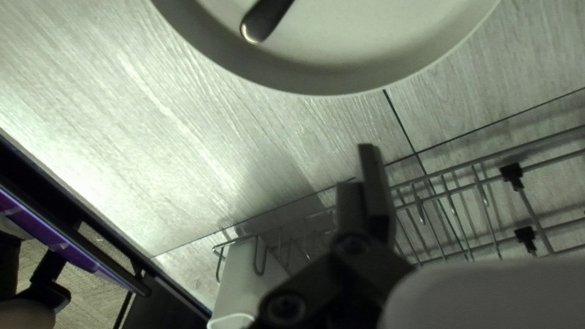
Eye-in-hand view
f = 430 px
Query: I'd like the distance from the camera to the spot at x=355, y=325. Measure in inches. Tell me briefly.
Result: The spot at x=355, y=325 has a depth from the camera of 4.4 inches.
Query: The spot at x=443, y=193 vs the spot at x=388, y=267: is the first one farther from the camera? Answer yes or no.
Result: yes
Query: how far away is the spot at x=118, y=243 from the camera in this shot
Measure in inches. Tell me briefly.
Result: The spot at x=118, y=243 sits 18.9 inches from the camera.
Query: How far is the spot at x=393, y=307 to the spot at x=443, y=193 in inches? Tell me briefly.
Result: As the crow flies, the spot at x=393, y=307 to the spot at x=443, y=193 is 13.7 inches.
Query: For this image, determine the depth of the spot at x=87, y=103. Measure in inches. Tell me briefly.
Result: The spot at x=87, y=103 sits 14.4 inches from the camera.
Query: Estimate, in the real 3D scene, the distance from the spot at x=355, y=325 to the spot at x=487, y=167. Measure in inches. Tell me briefly.
Result: The spot at x=487, y=167 lies at a distance from the spot at x=355, y=325 of about 12.7 inches.
